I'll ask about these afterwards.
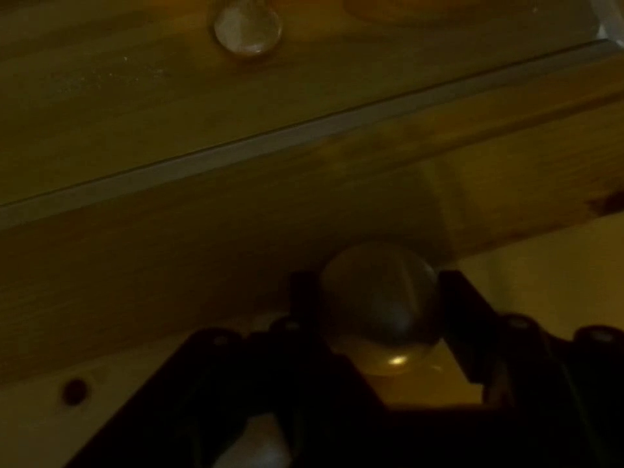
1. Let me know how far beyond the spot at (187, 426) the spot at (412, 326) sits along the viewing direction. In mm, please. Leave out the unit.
50
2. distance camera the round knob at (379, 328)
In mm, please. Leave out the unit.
143
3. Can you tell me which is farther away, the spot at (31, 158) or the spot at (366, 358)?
spot at (31, 158)
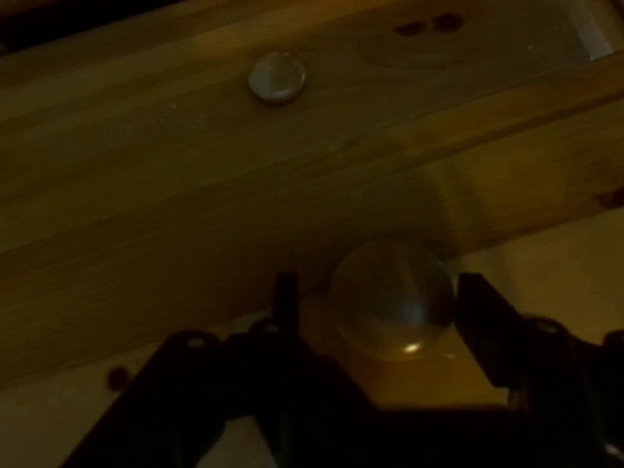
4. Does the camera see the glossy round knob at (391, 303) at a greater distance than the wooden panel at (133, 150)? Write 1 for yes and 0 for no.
0
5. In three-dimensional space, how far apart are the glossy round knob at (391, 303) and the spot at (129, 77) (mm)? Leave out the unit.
319
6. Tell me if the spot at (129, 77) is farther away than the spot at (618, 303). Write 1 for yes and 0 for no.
1
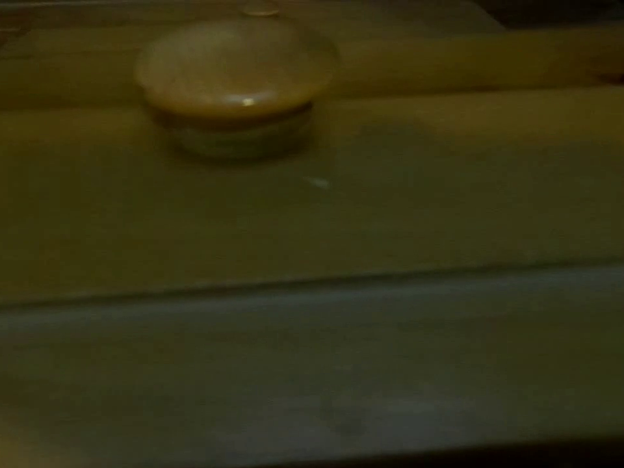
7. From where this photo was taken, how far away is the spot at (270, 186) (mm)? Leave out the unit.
97
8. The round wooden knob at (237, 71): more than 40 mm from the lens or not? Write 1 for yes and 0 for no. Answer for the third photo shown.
1
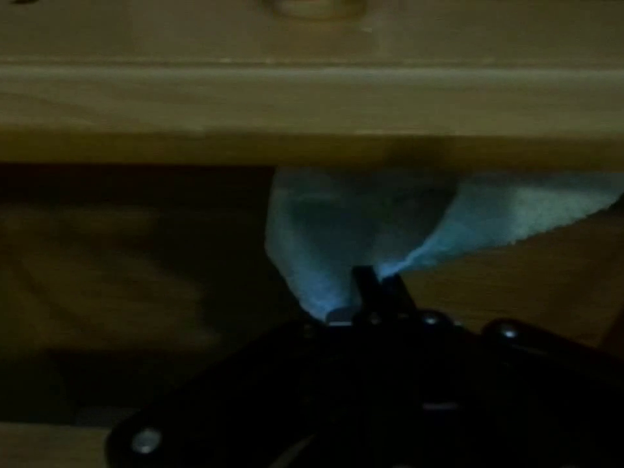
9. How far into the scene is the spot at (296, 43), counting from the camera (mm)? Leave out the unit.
145
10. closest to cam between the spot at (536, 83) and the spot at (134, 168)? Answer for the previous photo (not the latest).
spot at (134, 168)
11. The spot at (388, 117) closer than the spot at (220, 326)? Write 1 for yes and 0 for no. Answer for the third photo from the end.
0
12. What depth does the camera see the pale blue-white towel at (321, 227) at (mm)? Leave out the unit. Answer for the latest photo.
170
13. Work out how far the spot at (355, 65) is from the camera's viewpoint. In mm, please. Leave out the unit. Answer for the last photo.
136
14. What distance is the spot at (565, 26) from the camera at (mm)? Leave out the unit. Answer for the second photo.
401
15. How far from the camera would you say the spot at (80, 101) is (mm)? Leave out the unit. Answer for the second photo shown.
384
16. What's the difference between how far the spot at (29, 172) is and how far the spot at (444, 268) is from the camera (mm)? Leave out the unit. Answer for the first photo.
50
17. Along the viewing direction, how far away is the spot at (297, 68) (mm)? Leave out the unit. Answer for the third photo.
101
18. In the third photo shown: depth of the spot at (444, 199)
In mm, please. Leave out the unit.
94
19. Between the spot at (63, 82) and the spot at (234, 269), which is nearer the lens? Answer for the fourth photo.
spot at (63, 82)
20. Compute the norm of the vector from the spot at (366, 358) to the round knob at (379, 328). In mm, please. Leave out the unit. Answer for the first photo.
11
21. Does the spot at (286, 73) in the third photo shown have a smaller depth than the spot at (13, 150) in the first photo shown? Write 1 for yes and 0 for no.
1
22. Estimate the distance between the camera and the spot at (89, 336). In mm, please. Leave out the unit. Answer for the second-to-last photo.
73
